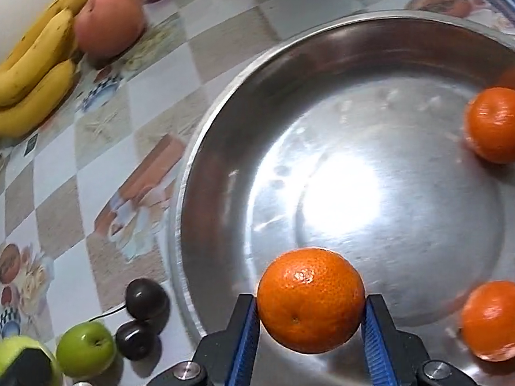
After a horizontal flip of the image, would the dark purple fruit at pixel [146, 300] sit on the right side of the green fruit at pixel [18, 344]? no
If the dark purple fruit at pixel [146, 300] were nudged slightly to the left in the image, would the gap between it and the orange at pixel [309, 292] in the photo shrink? no
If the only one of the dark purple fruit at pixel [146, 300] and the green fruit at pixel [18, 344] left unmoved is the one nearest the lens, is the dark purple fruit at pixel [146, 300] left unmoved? no
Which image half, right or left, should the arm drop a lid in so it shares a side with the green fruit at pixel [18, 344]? left
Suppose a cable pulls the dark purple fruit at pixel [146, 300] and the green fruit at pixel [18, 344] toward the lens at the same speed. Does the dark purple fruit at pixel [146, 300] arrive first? no
